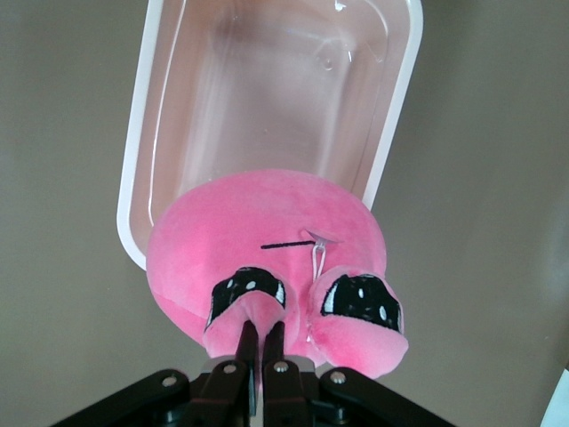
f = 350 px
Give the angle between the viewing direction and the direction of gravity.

Around 14°

